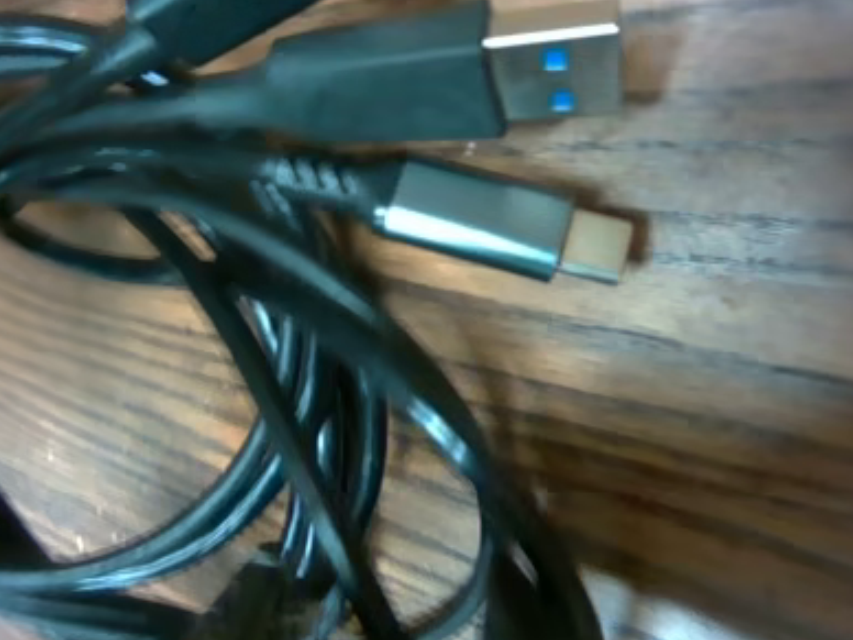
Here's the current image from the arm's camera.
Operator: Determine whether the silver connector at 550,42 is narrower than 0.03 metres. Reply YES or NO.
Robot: YES
